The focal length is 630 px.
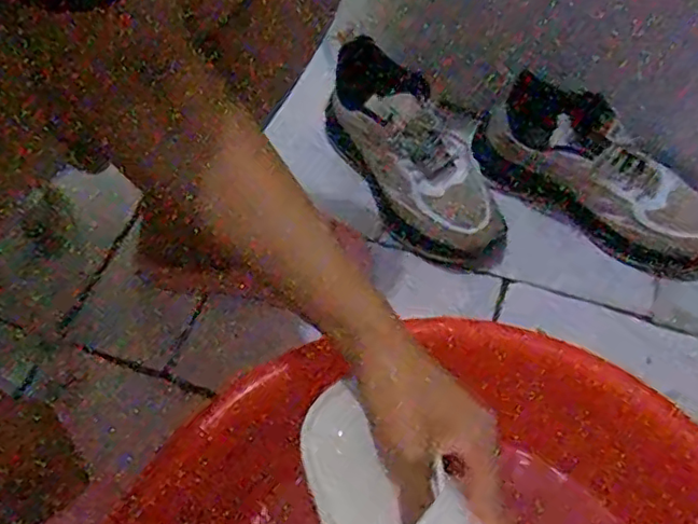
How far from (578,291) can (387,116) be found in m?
0.27

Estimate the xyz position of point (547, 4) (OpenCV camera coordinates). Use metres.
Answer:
(0.155, -0.200, 0.495)

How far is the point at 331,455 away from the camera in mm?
396

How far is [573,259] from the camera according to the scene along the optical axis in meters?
0.67

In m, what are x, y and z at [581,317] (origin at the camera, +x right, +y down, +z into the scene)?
(0.245, 0.059, 0.671)

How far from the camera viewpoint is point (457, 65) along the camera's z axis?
23.89 inches

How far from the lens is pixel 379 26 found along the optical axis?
0.62 m

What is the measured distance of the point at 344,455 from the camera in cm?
39.4

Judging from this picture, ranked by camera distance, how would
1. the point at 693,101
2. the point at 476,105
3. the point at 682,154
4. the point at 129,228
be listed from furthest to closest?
the point at 476,105 → the point at 682,154 → the point at 693,101 → the point at 129,228

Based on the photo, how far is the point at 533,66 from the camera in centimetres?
56.2

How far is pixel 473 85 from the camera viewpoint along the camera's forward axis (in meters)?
0.62

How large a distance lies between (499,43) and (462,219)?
0.576 ft

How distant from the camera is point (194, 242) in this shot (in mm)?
381

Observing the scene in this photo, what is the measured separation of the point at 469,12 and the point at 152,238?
349 millimetres

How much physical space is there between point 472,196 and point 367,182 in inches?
4.48

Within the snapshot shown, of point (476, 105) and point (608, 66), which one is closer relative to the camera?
point (608, 66)

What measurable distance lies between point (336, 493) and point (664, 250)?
0.43 m

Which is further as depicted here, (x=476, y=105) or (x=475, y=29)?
(x=476, y=105)

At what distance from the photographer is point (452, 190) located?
25.87 inches

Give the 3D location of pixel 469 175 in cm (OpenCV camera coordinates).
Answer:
(12.5, -9.0, 65.9)

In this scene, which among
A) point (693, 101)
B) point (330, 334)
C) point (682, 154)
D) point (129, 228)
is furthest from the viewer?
point (682, 154)

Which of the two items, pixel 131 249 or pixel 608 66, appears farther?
pixel 608 66

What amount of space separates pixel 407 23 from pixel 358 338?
33.8 centimetres
